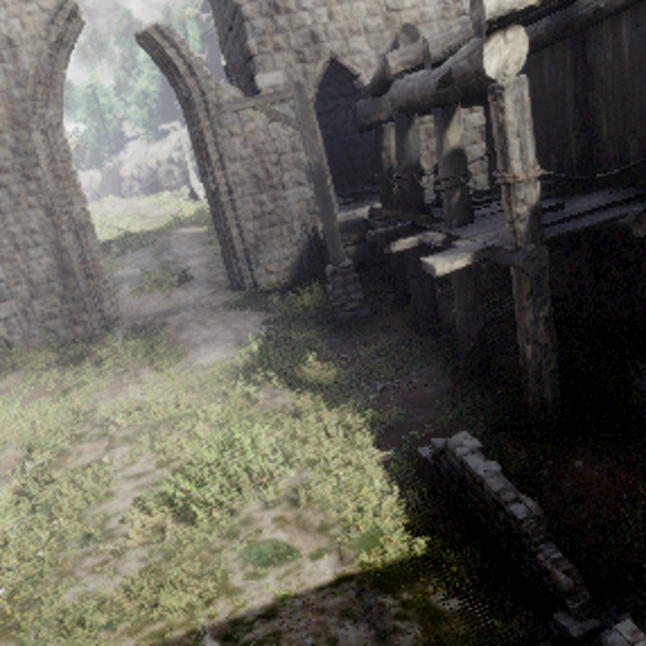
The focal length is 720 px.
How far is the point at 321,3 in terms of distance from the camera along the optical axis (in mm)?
18385

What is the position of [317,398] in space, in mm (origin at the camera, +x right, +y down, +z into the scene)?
(-57, 1176, 11213)

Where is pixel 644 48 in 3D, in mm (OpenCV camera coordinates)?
(3875, -3287, 8462)

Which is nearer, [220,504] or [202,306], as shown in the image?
[220,504]

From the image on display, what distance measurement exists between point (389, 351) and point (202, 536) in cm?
565

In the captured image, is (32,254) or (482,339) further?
(32,254)

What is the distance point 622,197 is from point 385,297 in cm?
775

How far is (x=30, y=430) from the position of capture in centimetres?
1310

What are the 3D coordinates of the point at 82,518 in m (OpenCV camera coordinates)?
(-2.98, 2.45, 9.23)

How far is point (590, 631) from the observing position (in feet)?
16.5

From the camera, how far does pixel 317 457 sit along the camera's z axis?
928cm

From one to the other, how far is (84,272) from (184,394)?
710cm

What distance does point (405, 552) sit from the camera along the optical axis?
6.91 metres

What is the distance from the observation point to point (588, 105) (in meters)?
10.0

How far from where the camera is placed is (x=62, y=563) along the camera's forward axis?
8.34 m

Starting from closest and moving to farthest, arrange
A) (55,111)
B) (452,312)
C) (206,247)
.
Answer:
1. (452,312)
2. (55,111)
3. (206,247)

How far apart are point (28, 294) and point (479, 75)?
13.6 metres

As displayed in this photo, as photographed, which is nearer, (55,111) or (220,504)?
(220,504)

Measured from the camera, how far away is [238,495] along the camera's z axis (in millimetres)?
8847

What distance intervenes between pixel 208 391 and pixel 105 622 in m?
5.73

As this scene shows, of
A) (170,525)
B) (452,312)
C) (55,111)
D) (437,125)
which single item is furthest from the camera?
(55,111)

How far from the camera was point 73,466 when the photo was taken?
10.5 m

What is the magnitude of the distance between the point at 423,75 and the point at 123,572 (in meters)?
7.50
